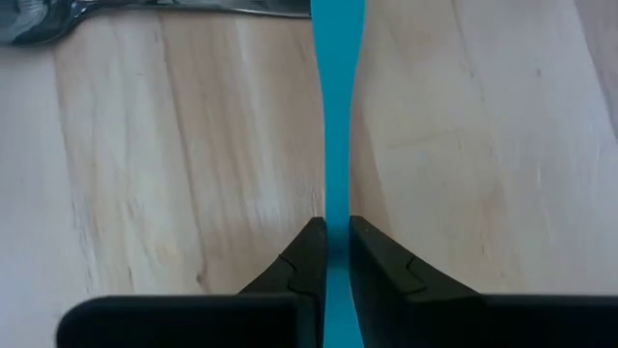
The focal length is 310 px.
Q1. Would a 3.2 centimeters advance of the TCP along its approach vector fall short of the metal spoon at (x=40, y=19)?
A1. Yes.

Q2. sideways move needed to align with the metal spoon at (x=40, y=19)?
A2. Left 12.5 centimeters.

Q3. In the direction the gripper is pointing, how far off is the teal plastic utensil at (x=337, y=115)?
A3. 1.3 centimeters.

